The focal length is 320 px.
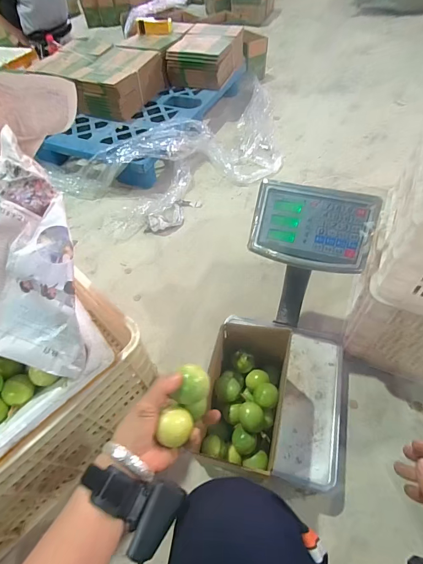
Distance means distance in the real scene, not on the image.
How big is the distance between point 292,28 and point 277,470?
2.495 m

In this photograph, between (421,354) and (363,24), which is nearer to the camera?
(421,354)

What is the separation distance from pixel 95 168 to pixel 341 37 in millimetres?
1760

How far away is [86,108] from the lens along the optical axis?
4.675 feet

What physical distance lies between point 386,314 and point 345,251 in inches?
6.39

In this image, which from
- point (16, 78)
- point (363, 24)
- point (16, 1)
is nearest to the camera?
point (16, 78)

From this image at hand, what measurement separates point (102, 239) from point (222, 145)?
64.3cm

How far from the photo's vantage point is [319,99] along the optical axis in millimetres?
1585

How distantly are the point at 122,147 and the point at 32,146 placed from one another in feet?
2.576

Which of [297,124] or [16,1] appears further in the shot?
[16,1]

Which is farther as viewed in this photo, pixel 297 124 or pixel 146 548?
pixel 297 124

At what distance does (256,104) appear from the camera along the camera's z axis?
5.138 feet

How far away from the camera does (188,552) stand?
1.098 ft

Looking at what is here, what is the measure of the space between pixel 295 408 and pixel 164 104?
4.444 feet

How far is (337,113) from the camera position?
1.512 m

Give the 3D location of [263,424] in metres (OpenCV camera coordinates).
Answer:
(0.095, 0.261, 0.585)

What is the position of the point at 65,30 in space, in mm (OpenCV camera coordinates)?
(-894, -1537, 1957)

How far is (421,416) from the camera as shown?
74.8cm

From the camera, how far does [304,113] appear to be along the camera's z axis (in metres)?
1.525

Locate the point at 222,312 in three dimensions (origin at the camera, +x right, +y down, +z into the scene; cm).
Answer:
(3.3, 9.0, 94.3)

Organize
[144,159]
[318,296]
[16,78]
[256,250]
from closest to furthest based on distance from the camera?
[16,78] < [256,250] < [318,296] < [144,159]

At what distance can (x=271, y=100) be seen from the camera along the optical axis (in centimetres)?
158.6

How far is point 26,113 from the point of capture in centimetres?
48.7
